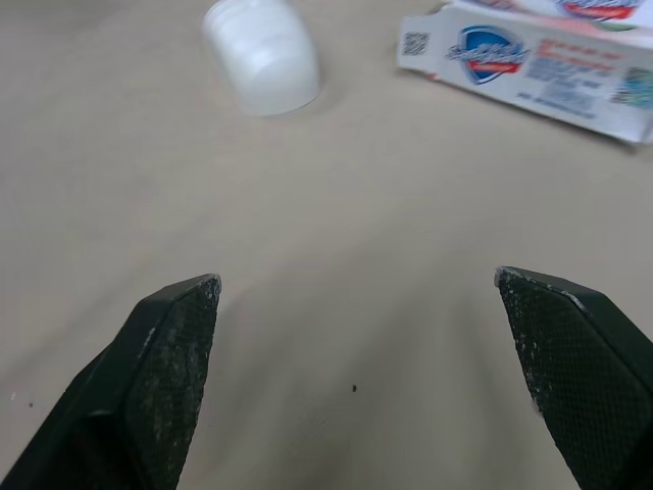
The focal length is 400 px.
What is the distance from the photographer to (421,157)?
163 mm

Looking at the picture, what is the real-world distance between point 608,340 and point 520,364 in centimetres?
3.7

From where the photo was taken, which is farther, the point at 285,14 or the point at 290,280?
the point at 285,14

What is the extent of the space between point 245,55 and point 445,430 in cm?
16.0

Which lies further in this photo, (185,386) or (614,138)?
(614,138)

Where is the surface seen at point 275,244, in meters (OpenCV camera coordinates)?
(-0.018, -0.001, 0.138)

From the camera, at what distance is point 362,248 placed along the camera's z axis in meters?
0.136

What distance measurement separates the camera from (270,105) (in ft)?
0.592

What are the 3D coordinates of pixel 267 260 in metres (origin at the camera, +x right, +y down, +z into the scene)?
(-0.020, 0.005, 0.134)

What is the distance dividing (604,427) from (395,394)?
51 millimetres

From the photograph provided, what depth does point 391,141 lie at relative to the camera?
0.169m

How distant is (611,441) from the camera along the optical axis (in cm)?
6.2

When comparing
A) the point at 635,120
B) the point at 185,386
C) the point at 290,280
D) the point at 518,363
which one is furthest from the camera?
the point at 635,120

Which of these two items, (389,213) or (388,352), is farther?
(389,213)

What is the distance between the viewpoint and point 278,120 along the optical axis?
17.9 centimetres

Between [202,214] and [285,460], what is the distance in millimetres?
90

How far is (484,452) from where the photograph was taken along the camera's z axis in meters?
0.087

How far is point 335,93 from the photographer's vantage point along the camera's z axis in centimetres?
18.9

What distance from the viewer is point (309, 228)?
14.3cm

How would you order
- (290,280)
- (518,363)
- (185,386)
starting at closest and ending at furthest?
(185,386) < (518,363) < (290,280)

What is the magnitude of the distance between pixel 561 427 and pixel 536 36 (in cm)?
15.0

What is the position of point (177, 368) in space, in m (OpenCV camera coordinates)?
(-0.027, 0.022, 0.072)

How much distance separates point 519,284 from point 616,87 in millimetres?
119
